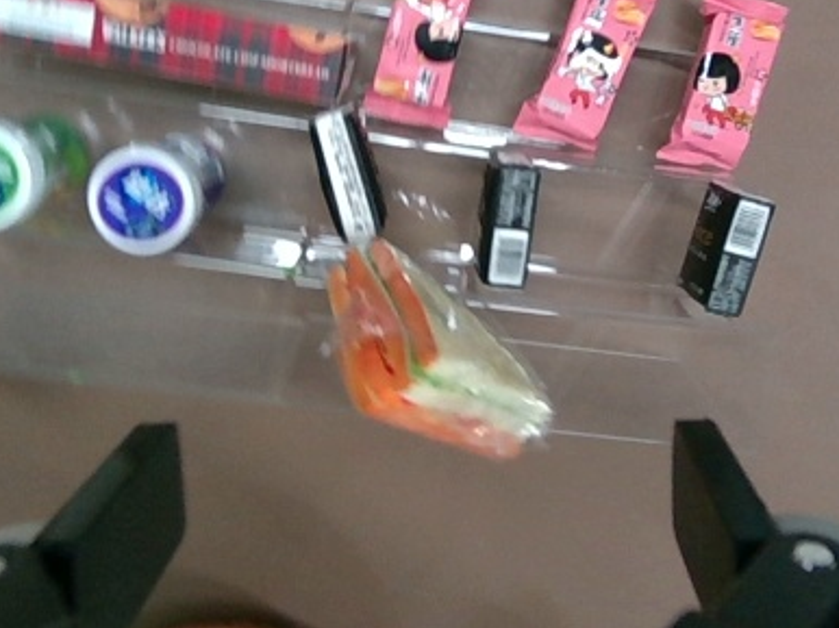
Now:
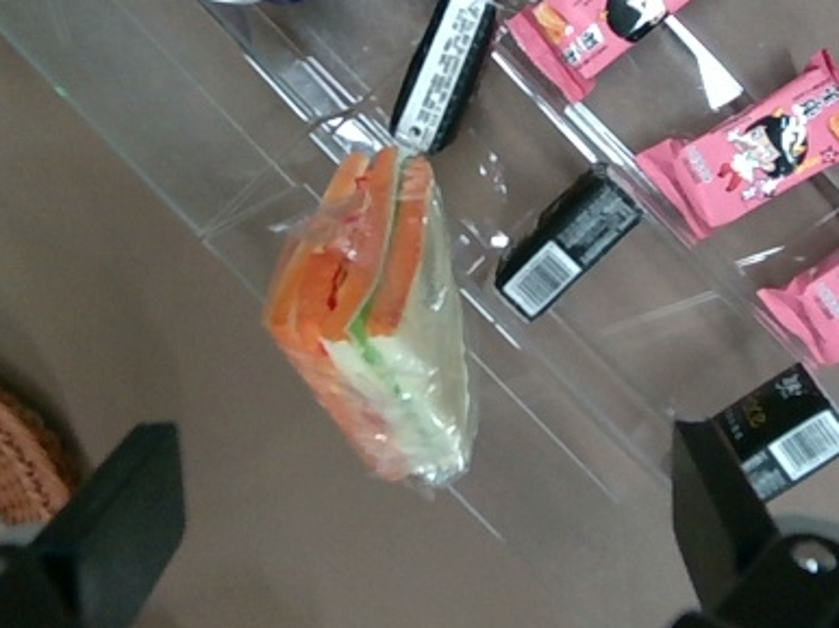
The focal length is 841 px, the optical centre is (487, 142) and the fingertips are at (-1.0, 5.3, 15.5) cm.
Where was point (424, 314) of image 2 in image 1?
[448, 333]
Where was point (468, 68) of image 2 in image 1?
[361, 161]
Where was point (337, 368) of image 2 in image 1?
[422, 405]
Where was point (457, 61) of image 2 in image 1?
[351, 163]
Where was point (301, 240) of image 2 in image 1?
[341, 347]
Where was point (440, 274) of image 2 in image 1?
[440, 303]
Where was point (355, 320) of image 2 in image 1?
[410, 367]
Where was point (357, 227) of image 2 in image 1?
[369, 313]
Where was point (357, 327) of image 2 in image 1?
[414, 370]
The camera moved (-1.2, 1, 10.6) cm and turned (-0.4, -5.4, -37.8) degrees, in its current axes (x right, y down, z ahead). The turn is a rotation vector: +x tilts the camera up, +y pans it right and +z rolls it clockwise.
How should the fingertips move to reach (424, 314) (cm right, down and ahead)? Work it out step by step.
Same point in image 1: (448, 333)
Lens distortion: small, but the shift is too small to rely on once the turn is undone
Depth by eye ≈ 29.9 cm
Right of the camera = (x − centre x) × depth ÷ focal length = (424 − 487) × 29.9 ÷ 841 = -2.2 cm
Down from the camera = (y − centre y) × depth ÷ focal length = (314 − 142) × 29.9 ÷ 841 = 6.1 cm
Offset = (right, down, depth) − fingertips = (-2.2, 6.1, 29.9) − (-1.0, 5.3, 15.5) = (-1.2, 0.8, 14.4) cm
Between the fingers? no
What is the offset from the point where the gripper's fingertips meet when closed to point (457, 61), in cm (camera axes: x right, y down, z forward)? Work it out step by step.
Same point in image 1: (351, 163)
Lens distortion: small
With the camera's turn undone = (351, 163) rotated by (0.4, 5.4, 37.8) degrees = (443, 96)
Parallax in y = 96 − 61 = 35 px
Pixels from centre = 96 − 142 = -46 px
Depth = (focal length × move down − pixels from centre × move ahead) ÷ parallax = (841 × 1 − (-46) × 10.6) ÷ 35 = (841 − (-487.6)) ÷ 35 = 1328.6 ÷ 35 = 38.0 cm
Right of the camera = (x − centre x) × depth ÷ focal length = (457 − 487) × 38.0 ÷ 841 = -1.4 cm
Down from the camera = (y − centre y) × depth ÷ focal length = (61 − 142) × 38.0 ÷ 841 = -3.7 cm
Offset = (right, down, depth) − fingertips = (-1.4, -3.7, 38.0) − (-1.0, 5.3, 15.5) = (-0.4, -9.0, 22.5) cm
Between the fingers? no
